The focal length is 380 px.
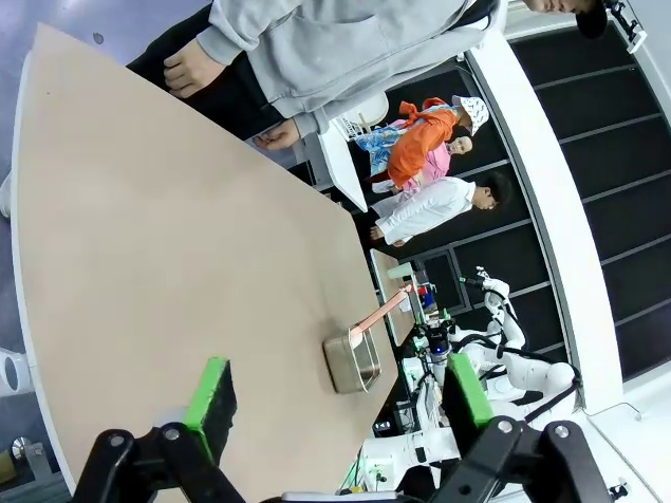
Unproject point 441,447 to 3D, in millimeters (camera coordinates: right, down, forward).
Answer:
(318, 587, 1019)

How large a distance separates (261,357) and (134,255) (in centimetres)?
22.1

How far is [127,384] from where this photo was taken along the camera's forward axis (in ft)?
0.84

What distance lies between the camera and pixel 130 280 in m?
0.30

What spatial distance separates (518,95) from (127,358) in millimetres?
5170

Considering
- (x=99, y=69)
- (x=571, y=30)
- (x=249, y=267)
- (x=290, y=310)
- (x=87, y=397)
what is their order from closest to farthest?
(x=87, y=397), (x=99, y=69), (x=249, y=267), (x=290, y=310), (x=571, y=30)

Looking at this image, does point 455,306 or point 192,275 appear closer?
point 192,275

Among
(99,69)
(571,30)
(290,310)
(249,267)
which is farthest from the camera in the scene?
(571,30)

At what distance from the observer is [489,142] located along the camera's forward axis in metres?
4.71

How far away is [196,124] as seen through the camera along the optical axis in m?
0.49

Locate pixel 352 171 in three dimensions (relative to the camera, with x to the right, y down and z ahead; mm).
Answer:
(80, -378, 1789)

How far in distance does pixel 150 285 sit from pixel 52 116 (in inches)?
7.00

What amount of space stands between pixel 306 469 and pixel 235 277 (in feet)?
0.92

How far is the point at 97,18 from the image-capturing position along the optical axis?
4.375ft

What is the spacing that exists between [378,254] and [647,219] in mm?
4043

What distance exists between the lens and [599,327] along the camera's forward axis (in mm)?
4046

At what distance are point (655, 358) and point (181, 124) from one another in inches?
229.90

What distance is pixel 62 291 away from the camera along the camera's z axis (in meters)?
0.23

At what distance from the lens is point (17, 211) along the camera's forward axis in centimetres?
20.2

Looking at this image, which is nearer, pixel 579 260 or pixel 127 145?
pixel 127 145

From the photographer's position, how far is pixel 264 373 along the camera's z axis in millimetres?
462

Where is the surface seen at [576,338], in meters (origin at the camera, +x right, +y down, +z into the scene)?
(3.078, 1.099, 4.141)
